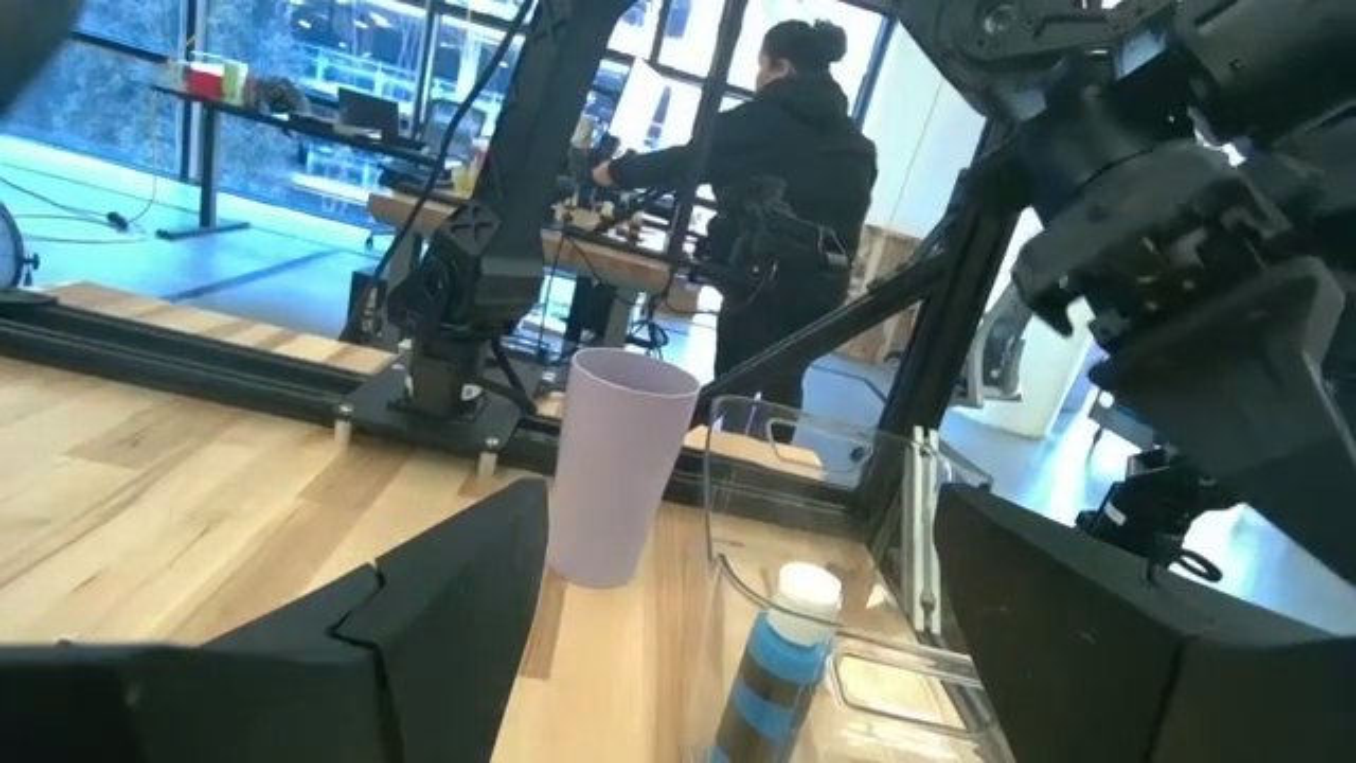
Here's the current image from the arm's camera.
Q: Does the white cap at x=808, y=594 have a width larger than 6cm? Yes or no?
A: no
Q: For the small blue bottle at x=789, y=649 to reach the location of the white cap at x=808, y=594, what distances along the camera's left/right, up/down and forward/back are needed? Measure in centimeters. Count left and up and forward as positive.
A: [-0.8, 2.1, 0.1]
